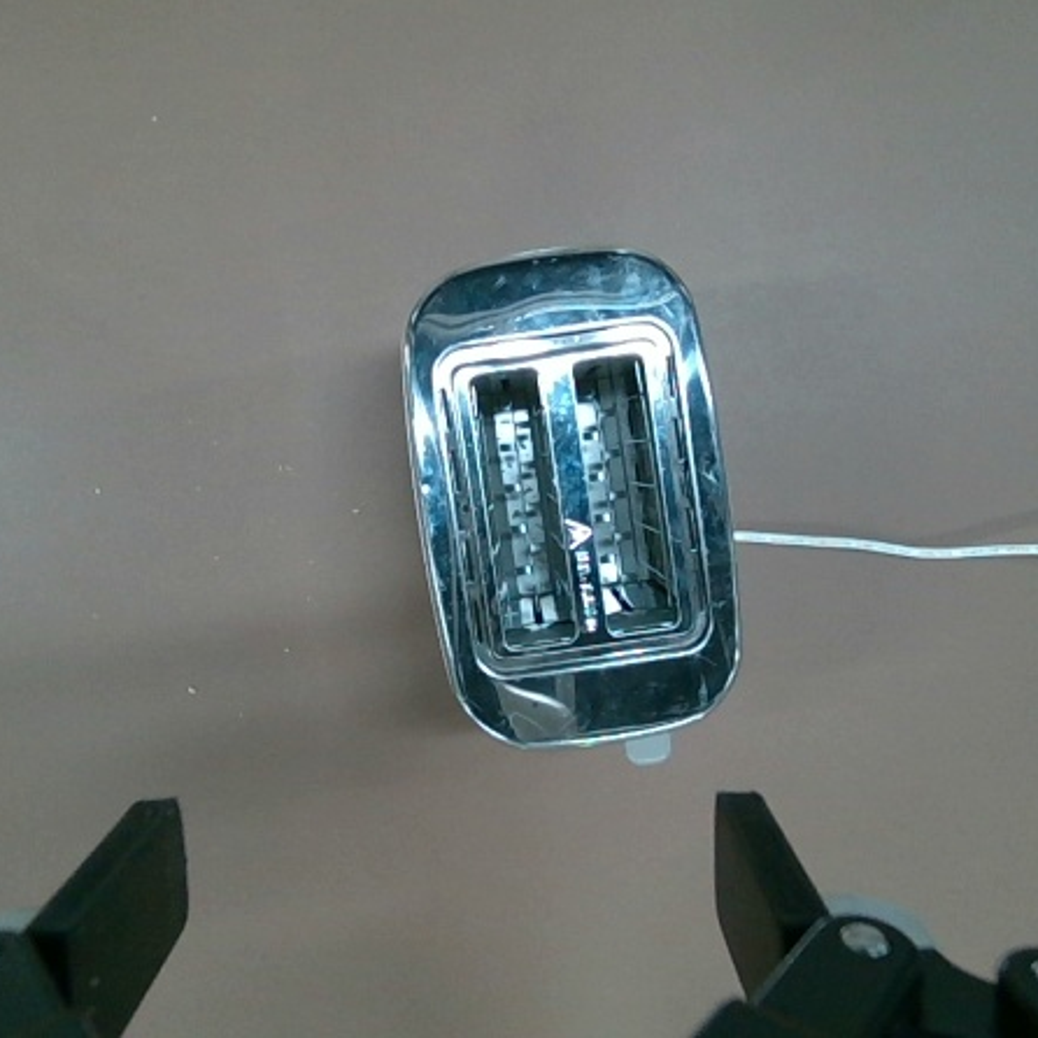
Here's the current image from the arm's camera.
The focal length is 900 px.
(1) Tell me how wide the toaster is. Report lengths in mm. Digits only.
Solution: 155
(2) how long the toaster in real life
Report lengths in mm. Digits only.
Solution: 247
